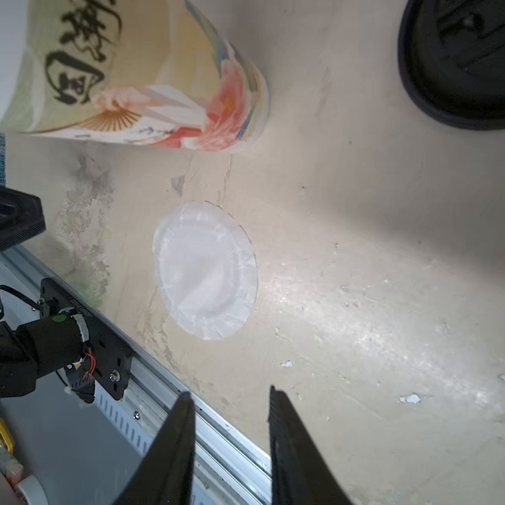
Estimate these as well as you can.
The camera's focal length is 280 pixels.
Is the black lid positioned to the left or right of the gripper in this frame? right
With 19 cm more along my pointing direction, would I still be short of the black lid? Write 1 for yes and 0 for no. 0
For alignment with the black lid, how much vertical motion in the tool frame does the gripper need, in centimeters? 10.1 up
